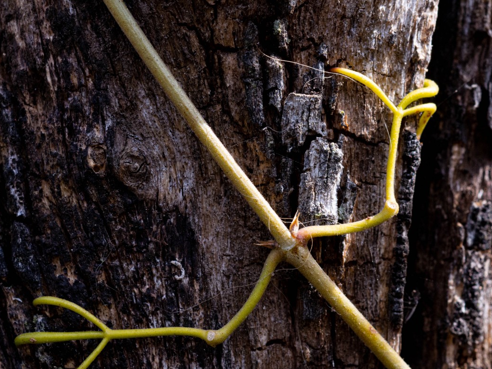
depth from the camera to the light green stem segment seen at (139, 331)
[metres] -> 0.069 metres.
